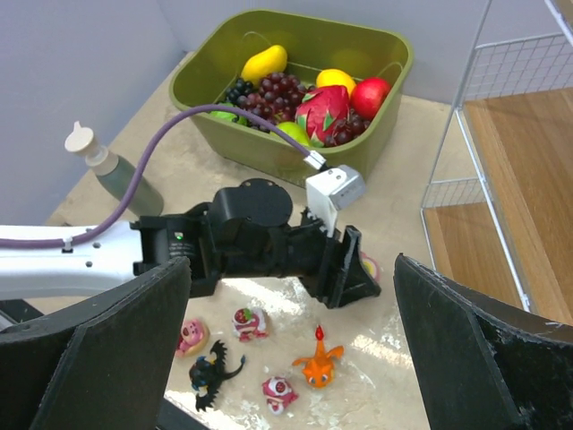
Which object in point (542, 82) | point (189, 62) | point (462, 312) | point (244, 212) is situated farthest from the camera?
point (189, 62)

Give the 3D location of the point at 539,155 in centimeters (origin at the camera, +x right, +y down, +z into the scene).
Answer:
(23.5, -6.2, 33.3)

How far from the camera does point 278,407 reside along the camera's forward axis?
18.75 inches

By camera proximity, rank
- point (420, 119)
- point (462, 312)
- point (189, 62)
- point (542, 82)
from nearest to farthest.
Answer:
point (462, 312) < point (542, 82) < point (189, 62) < point (420, 119)

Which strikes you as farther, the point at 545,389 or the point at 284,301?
the point at 284,301

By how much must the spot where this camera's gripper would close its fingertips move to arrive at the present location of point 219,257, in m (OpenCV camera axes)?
(-0.070, 0.018, 0.190)

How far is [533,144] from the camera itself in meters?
0.34

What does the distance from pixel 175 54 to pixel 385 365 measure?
2.983ft

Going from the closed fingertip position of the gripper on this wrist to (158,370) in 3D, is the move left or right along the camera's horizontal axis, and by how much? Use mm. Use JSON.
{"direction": "left", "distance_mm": 43}

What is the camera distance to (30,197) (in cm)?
72.9

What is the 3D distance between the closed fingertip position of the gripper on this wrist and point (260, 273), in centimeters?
23.5

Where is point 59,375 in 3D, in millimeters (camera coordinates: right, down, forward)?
(-45, 30, 67)

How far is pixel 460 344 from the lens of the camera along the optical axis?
0.290 ft

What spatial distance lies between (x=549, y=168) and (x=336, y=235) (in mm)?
213

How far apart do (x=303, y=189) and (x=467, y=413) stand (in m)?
0.59

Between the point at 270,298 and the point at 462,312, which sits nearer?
the point at 462,312

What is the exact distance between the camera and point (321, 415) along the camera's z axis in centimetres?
48.6

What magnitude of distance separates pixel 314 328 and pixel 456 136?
43.9 centimetres

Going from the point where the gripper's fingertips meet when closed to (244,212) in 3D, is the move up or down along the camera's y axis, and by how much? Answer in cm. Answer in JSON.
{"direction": "up", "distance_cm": 2.5}

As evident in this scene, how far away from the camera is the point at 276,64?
0.71 m

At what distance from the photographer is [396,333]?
517 mm

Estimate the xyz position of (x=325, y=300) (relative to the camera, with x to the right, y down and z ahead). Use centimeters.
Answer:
(3.7, 9.3, 40.9)

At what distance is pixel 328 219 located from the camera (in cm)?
38.9

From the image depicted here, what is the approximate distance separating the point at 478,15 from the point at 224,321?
2.062 feet

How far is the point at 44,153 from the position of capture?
0.73 metres

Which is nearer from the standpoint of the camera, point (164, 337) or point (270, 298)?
point (164, 337)

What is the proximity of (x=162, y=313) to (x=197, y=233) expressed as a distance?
0.25m
